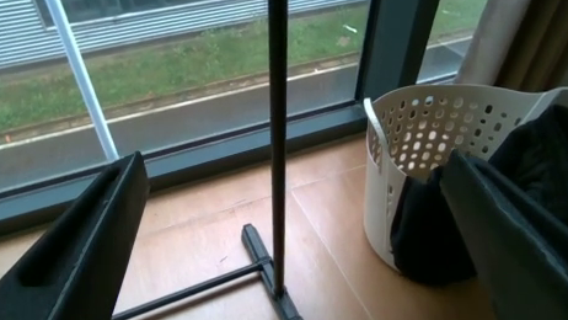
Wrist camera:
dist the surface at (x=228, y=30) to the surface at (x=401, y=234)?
0.710 m

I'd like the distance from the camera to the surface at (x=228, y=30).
1.109 m

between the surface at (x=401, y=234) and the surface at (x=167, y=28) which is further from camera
the surface at (x=167, y=28)

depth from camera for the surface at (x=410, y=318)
0.846 m

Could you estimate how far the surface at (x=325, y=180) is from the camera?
1.151 m

